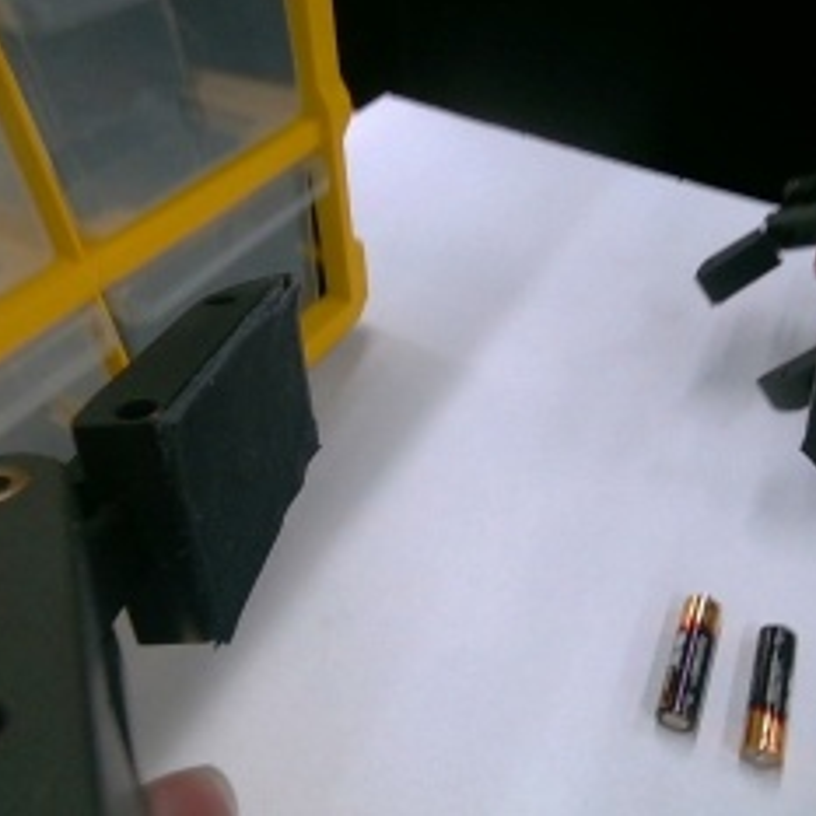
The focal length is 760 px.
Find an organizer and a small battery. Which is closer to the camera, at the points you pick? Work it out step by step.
Organizer: at (61, 134), depth ≈ 22.3 cm
Small battery: at (681, 702), depth ≈ 26.2 cm
Compare the depths: 22.3 < 26.2
Closer to the camera: organizer
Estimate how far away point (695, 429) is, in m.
0.372
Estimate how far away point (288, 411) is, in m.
0.109
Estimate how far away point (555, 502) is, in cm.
33.6
